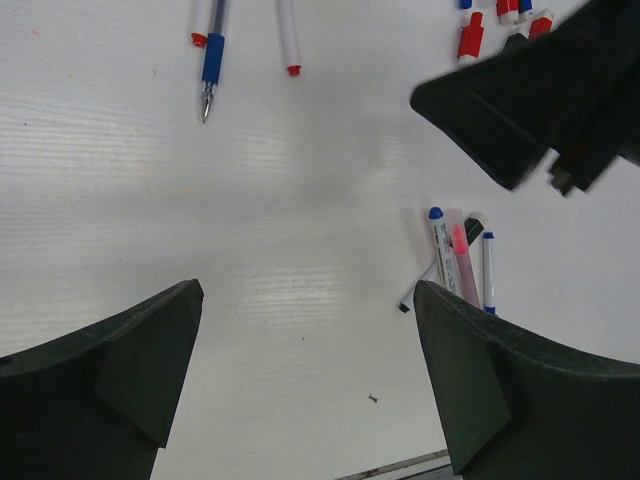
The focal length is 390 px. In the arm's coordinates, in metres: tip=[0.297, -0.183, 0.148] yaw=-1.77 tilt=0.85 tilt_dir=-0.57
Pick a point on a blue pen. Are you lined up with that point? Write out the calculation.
Blue pen: at (216, 65)
Going straight down, the gripper lands at: (239, 247)
Error right in the image ~ -0.015 m
Error up in the image ~ 0.117 m
Image right, in the arm's axes = (cos(yaw), sin(yaw)) = (cos(-1.77), sin(-1.77)) = (-0.198, -0.980)
Image up, in the arm's axes = (-sin(yaw), cos(yaw)) = (0.980, -0.198)
Move = error right * image right + error up * image up = -0.015 * (-0.198, -0.980) + 0.117 * (0.980, -0.198) = (0.118, -0.008) m
Target = tip + move = (0.297, -0.183) + (0.118, -0.008) = (0.415, -0.191) m
Length of the move = sqrt(0.118**2 + (-0.008)**2) = 0.118 m
Lined up (within 0.02 m)? 0.118 >= 0.02, so no
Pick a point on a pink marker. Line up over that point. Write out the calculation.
Pink marker: at (461, 247)
Going straight down, the gripper lands at: (239, 247)
Error right in the image ~ 0.181 m
Error up in the image ~ -0.007 m
Image right, in the arm's axes = (cos(yaw), sin(yaw)) = (cos(-1.77), sin(-1.77)) = (-0.198, -0.980)
Image up, in the arm's axes = (-sin(yaw), cos(yaw)) = (0.980, -0.198)
Move = error right * image right + error up * image up = 0.181 * (-0.198, -0.980) + (-0.007) * (0.980, -0.198) = (-0.043, -0.176) m
Target = tip + move = (0.297, -0.183) + (-0.043, -0.176) = (0.254, -0.359) m
Length of the move = sqrt((-0.043)**2 + (-0.176)**2) = 0.181 m
Lined up before moving (within 0.02 m)? 0.181 >= 0.02, so no
